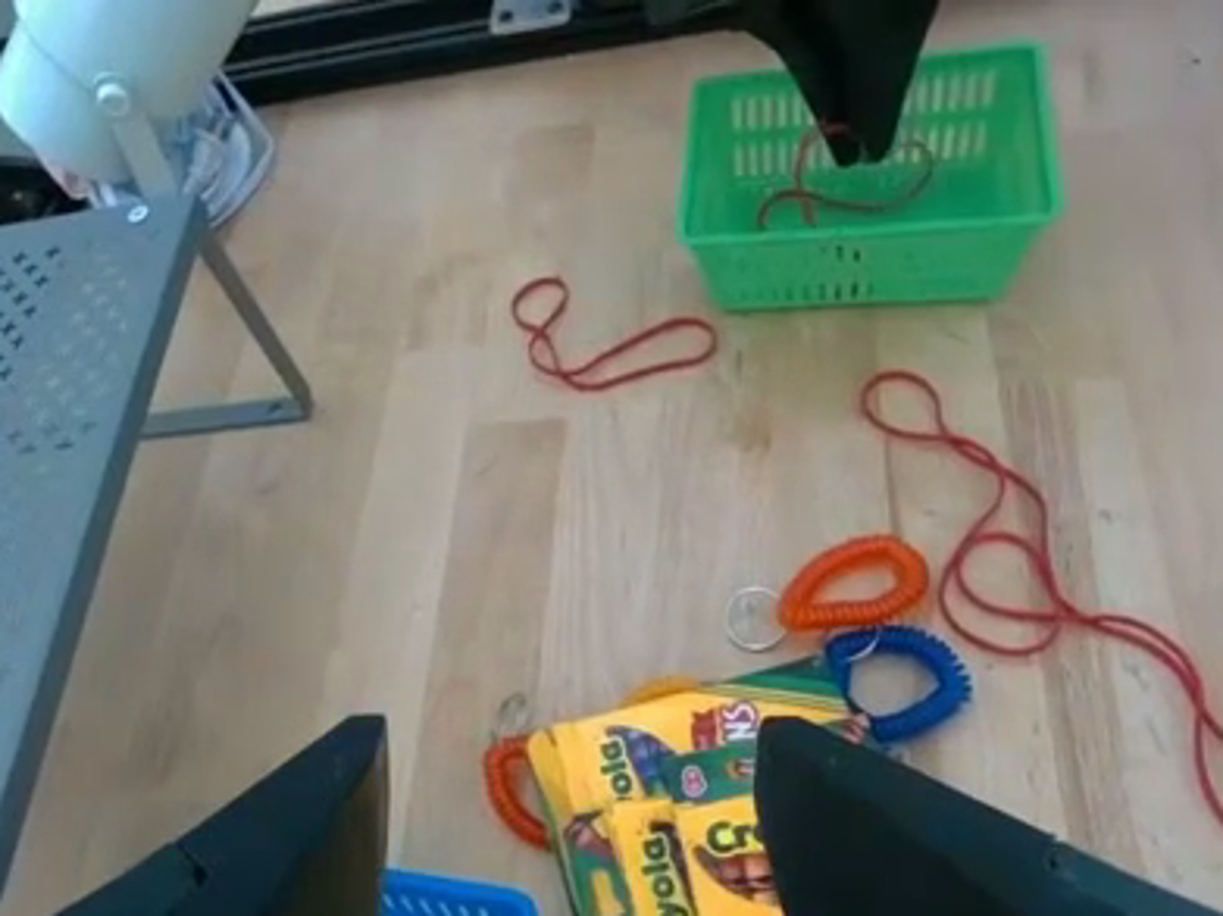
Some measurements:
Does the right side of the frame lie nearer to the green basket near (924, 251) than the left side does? yes
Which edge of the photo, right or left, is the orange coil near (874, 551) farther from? left
